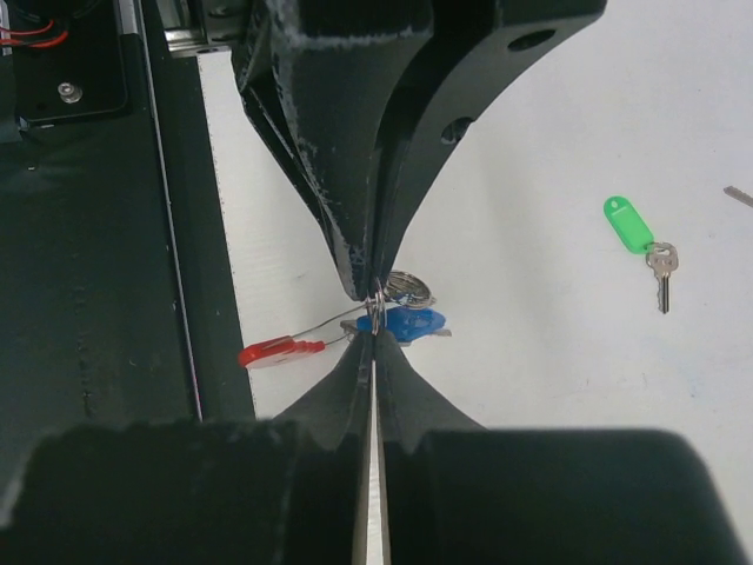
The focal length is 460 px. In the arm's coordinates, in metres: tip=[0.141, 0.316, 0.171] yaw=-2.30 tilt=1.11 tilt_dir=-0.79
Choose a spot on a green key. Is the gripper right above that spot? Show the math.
Green key: at (626, 220)
Where the gripper would land: (351, 367)
Error right in the image ≈ 0.204 m
Error up in the image ≈ 0.107 m
Image right, in the arm's axes = (cos(yaw), sin(yaw)) = (cos(-2.30), sin(-2.30)) = (-0.666, -0.746)
Image up, in the arm's axes = (-sin(yaw), cos(yaw)) = (0.746, -0.666)
Move = error right × image right + error up × image up = 0.204 × (-0.666, -0.746) + 0.107 × (0.746, -0.666) = (-0.056, -0.223) m
Goal = tip + move = (0.141, 0.316) + (-0.056, -0.223) = (0.085, 0.093) m
Distance to move = √((-0.056)² + (-0.223)²) = 0.230 m
Lined up (within 0.02 m)? 0.230 ≥ 0.02, so no
